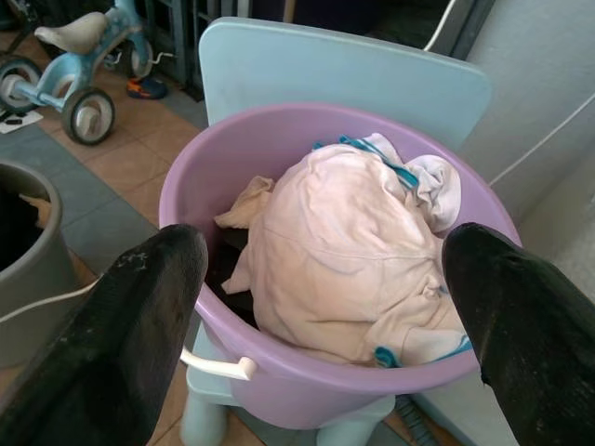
Operator: Where along the depth axis is the surface at (560, 28), counting from the camera, in inches?
Robot: 29
Operator: The surface at (375, 61) is how far from the surface at (25, 150), in inches?
Robot: 42
Operator: Camera-to-surface at (567, 158) range, in inches?
Robot: 34
Operator: Compute the depth of the surface at (473, 115) in camera coordinates. Answer in inches.
Robot: 20
Operator: Work out how far the surface at (25, 150) is from the camera's viewpoint. Answer in inches.
Robot: 43
Operator: How much more depth does the surface at (108, 63) have than the surface at (375, 61), in inches?
Robot: 34
Operator: Distance of the surface at (174, 410) from camera < 40 inches?
Robot: Yes.
